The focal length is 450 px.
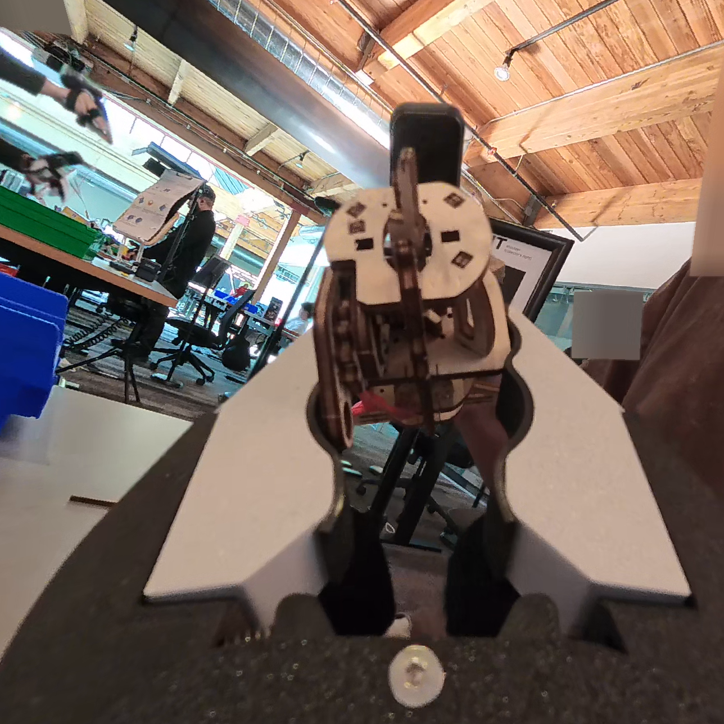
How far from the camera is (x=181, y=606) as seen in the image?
0.064 m

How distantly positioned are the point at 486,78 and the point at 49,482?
4.403m

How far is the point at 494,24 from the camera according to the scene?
10.475 feet

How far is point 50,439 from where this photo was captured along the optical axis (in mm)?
435

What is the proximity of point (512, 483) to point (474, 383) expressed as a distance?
0.043 metres

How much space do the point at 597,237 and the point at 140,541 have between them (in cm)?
502.9

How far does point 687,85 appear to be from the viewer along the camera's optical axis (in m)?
2.551

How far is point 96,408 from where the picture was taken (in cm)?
55.9

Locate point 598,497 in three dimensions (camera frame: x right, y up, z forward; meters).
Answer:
(0.040, -0.023, 0.070)

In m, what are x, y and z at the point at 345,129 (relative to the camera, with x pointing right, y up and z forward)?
(-0.109, 2.194, 4.325)

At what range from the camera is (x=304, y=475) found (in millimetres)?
81

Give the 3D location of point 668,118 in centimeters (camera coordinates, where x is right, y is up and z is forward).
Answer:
(199.0, 157.8, 267.1)

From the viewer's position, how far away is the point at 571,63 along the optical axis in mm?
3147

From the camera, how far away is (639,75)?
2.899 metres

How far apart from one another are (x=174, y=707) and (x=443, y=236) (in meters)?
0.084

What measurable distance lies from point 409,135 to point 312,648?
0.271m

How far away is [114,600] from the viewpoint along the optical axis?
66mm
